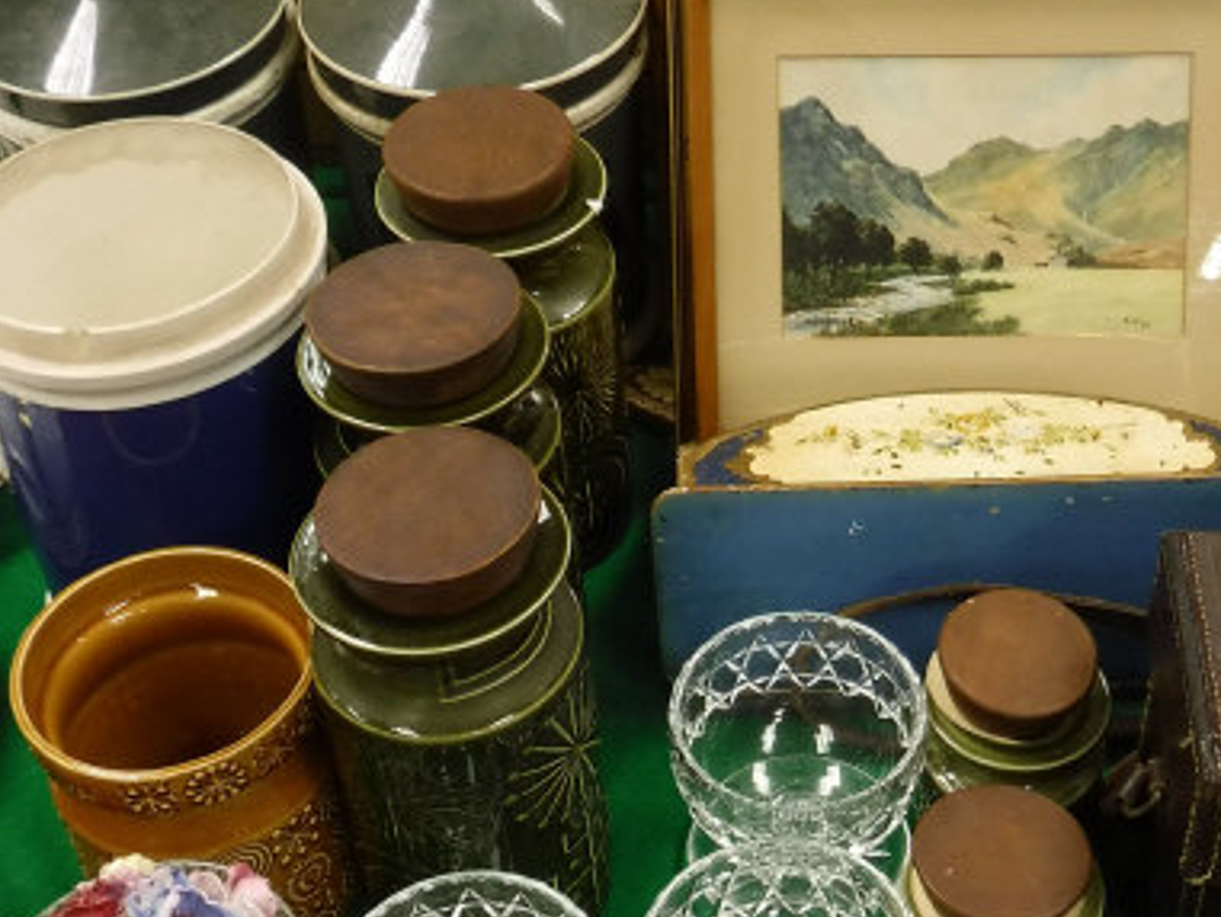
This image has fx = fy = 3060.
The real width of the green portmeirion totem jar near x=453, y=665 is roughly 8.7 centimetres.
The camera is separated from the grey ceramic canister near x=479, y=27 by 113.9 centimetres.
From the lens, the white lidded jar near x=139, y=335 is about 101.9 centimetres away.
